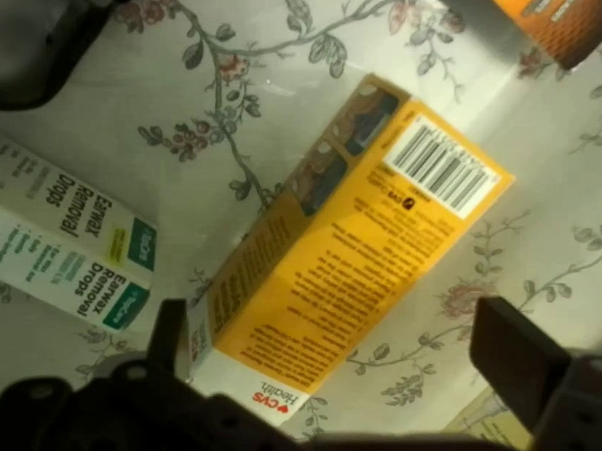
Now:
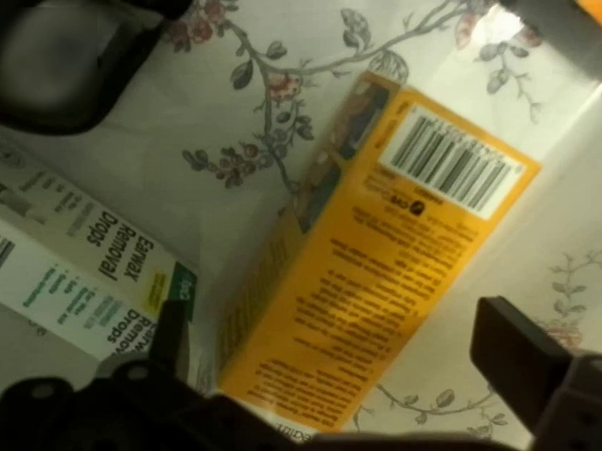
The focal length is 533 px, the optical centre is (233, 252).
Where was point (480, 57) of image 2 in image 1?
[411, 42]
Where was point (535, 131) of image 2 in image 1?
[458, 110]
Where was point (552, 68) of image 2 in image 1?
[472, 53]
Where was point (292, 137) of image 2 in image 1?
[241, 114]
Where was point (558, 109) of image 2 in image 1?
[479, 90]
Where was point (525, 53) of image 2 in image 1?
[450, 39]
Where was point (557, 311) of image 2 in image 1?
[478, 272]
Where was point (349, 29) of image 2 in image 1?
[292, 13]
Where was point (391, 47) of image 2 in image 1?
[331, 31]
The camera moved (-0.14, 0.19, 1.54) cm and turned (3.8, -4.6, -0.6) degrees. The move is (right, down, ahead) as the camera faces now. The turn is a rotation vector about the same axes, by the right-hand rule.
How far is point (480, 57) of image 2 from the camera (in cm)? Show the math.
Match in image 1: (411, 42)
Lens distortion: small
Without the rotation = (411, 42) rotated by (-3.8, 4.6, 0.6) degrees = (457, 78)
Disparity in x = 457 - 480 = -23 px
Pixels from centre = 457 - 233 = 224 px
Depth = (focal length * move right - pixels from centre * move ahead) / disparity = (533 * (-0.14) - 224 * 1.54) / (-23) = (-74.62 - 344.96) / (-23) = -419.58 / (-23) = 18.2 cm
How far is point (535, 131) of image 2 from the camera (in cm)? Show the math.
Match in image 1: (458, 110)
Lens distortion: small
Without the rotation = (458, 110) rotated by (-3.8, 4.6, 0.6) degrees = (508, 145)
Disparity in x = 508 - 535 = -27 px
Pixels from centre = 508 - 233 = 275 px
Depth = (focal length * move right - pixels from centre * move ahead) / disparity = (533 * (-0.14) - 275 * 1.54) / (-27) = (-74.62 - 423.5) / (-27) = -498.12 / (-27) = 18.4 cm
